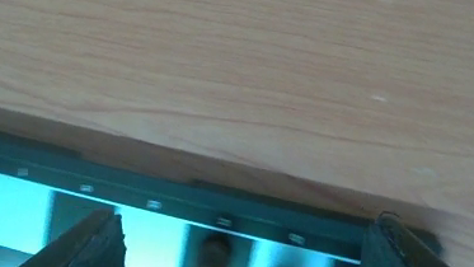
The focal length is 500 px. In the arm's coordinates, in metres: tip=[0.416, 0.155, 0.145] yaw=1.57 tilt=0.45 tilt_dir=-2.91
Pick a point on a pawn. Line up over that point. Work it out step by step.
Pawn: at (214, 249)
Where the gripper would land: (280, 135)
Error right in the picture: about -0.026 m
Error up in the picture: about -0.045 m
Picture right, in the arm's axes = (cos(yaw), sin(yaw)) = (cos(1.57), sin(1.57)) = (0.001, 1.000)
Picture up, in the arm's axes = (-sin(yaw), cos(yaw)) = (-1.000, 0.001)
Move = error right * picture right + error up * picture up = -0.026 * (0.001, 1.000) + (-0.045) * (-1.000, 0.001) = (0.045, -0.026) m
New position = tip + move = (0.416, 0.155) + (0.045, -0.026) = (0.461, 0.129) m
Length of the move = sqrt(0.045^2 + (-0.026)^2) = 0.052 m
Lined up before moving (within 0.02 m)? 0.052 >= 0.02, so no
